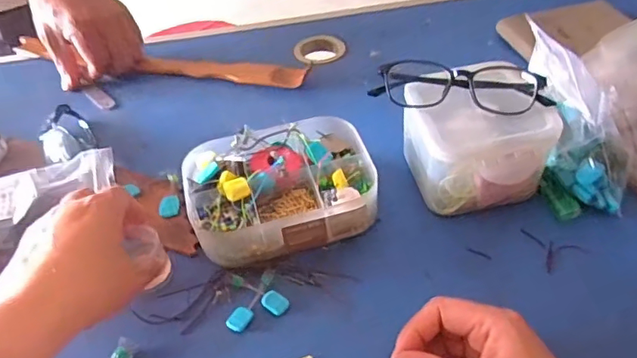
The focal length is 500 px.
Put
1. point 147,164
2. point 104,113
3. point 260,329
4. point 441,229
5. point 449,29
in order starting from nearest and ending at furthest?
point 260,329 < point 441,229 < point 147,164 < point 104,113 < point 449,29

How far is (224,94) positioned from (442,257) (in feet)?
1.046

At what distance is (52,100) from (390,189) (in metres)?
0.408

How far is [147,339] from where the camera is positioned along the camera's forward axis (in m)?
0.365

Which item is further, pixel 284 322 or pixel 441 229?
pixel 441 229

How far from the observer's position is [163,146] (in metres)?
0.524

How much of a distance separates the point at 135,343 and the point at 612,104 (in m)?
0.450

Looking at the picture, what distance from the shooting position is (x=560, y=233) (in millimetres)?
404

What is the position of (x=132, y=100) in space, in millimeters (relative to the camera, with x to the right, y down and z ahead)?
(-210, -87, 597)

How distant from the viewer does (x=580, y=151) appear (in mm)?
396

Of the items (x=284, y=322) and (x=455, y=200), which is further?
(x=455, y=200)

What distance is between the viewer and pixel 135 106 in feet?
1.925

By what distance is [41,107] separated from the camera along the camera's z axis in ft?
1.946

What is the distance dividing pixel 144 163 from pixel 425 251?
0.285 metres

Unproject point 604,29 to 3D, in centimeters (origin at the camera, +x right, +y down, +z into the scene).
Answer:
(31.2, -16.0, 54.7)

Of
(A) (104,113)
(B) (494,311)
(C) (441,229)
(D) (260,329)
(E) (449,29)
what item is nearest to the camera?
(B) (494,311)

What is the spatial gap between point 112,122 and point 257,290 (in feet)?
0.943

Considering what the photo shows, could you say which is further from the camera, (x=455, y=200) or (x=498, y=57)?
(x=498, y=57)

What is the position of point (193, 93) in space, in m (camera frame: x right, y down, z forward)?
(-0.142, -0.095, 0.596)

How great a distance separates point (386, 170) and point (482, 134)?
0.303ft

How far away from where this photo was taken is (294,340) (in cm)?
35.4

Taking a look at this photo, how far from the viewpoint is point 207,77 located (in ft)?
2.004

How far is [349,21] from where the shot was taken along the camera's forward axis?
2.293ft
